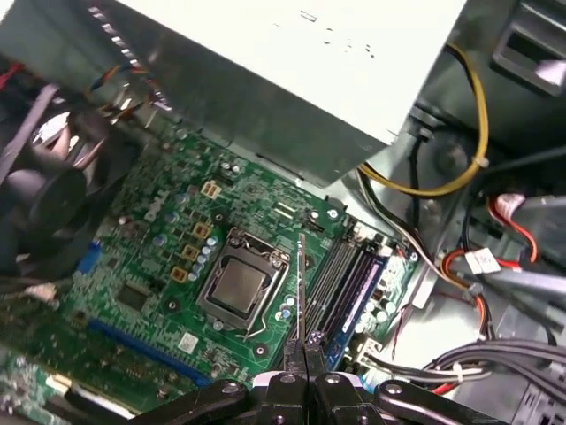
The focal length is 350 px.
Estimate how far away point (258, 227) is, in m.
0.271
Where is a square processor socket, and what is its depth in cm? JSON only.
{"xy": [248, 272], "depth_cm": 26.3}
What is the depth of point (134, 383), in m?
0.213
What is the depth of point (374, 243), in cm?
25.9
